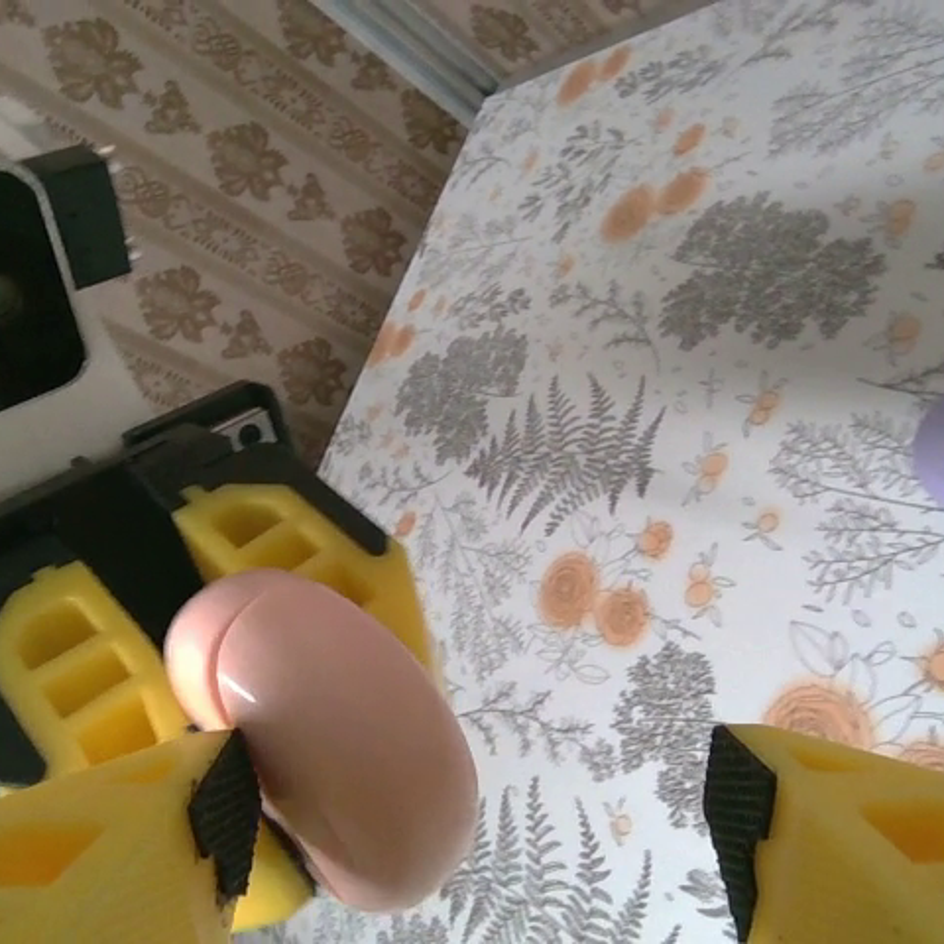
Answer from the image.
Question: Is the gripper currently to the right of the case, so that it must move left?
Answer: Yes

